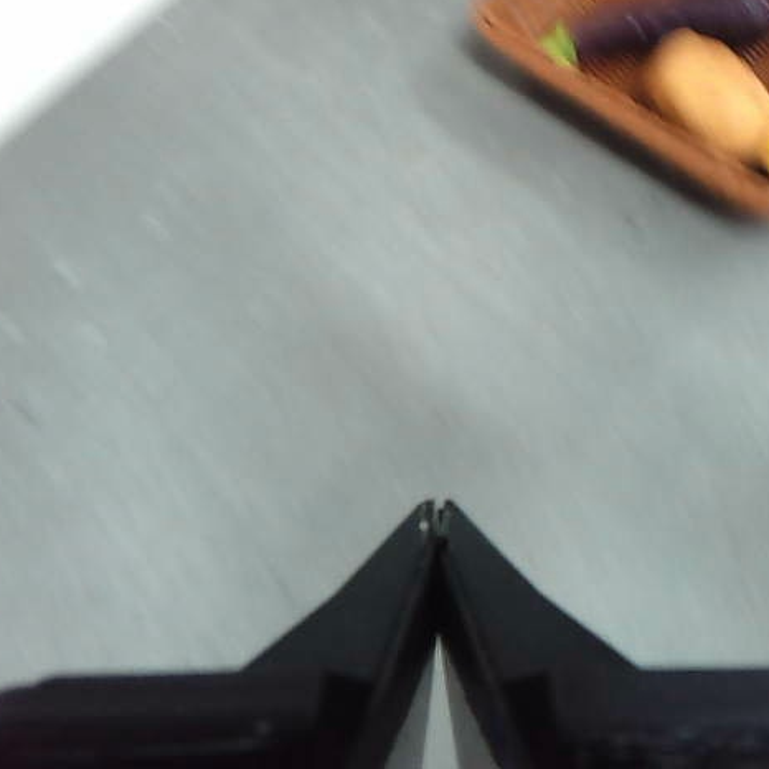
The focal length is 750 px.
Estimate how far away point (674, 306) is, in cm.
49.8
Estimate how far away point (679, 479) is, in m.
0.45
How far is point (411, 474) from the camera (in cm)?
49.0
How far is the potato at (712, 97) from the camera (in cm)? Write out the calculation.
Real span ≈ 6.1 cm
Opposite edges: (691, 131), (739, 58)
Span in the image = √((739 − 691)² + (131 − 58)²) = 87 px
Distance from the camera = focal length × real span ÷ span in the image = 750 × 6.1 ÷ 87 = 52.6 cm
